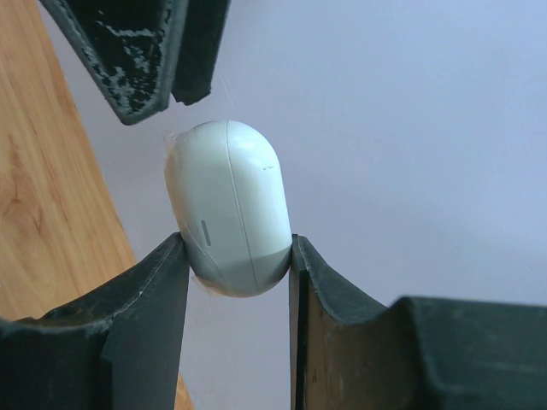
pixel (414, 271) distance from viewpoint: 0.43 m
farthest of pixel (188, 85) and pixel (464, 69): pixel (464, 69)
farther from camera (pixel (288, 61) vs pixel (310, 263)): pixel (288, 61)
pixel (188, 85) to pixel (57, 148) straight line: 0.42 m
range to pixel (57, 148): 0.48 m
sensor-to-pixel (438, 246) distance: 0.43 m
